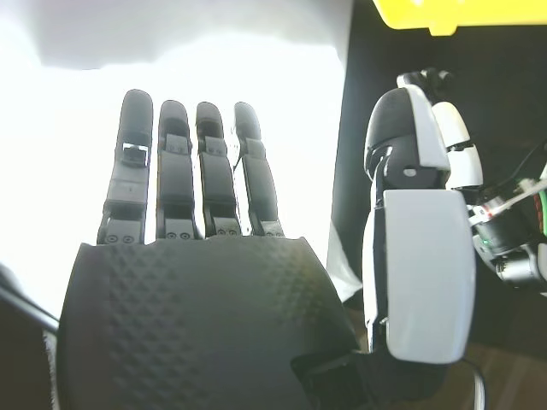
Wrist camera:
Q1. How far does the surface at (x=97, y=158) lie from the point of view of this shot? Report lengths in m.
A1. 0.329 m.

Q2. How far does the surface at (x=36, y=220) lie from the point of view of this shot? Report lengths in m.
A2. 0.315 m.

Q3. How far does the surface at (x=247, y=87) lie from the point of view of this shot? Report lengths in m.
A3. 0.407 m.

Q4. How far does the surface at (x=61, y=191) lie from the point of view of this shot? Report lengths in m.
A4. 0.320 m.

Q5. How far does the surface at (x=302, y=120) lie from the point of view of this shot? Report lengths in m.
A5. 0.487 m.

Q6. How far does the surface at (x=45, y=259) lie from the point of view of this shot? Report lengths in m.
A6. 0.338 m.

